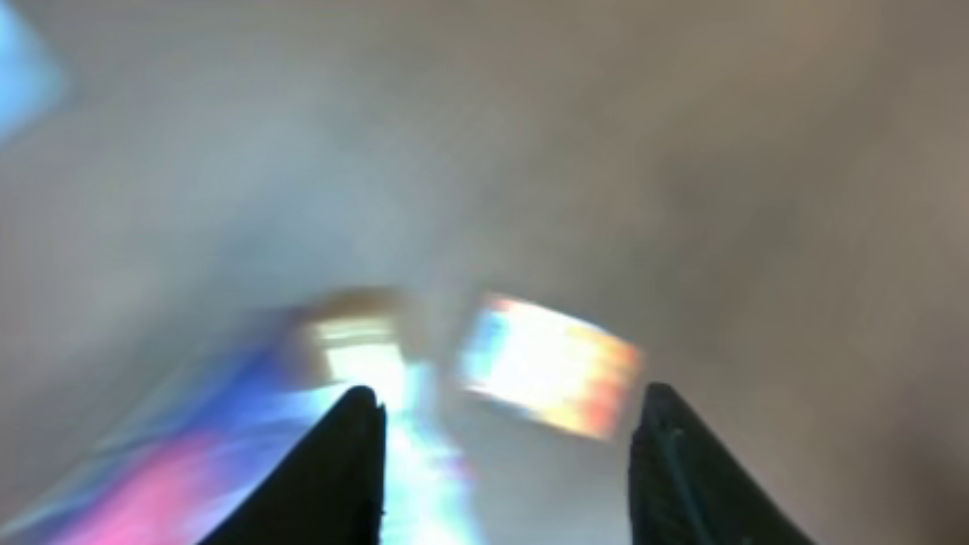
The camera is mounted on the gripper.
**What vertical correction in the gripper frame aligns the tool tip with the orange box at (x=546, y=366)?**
20.5 cm down

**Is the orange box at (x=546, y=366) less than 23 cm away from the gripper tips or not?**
no

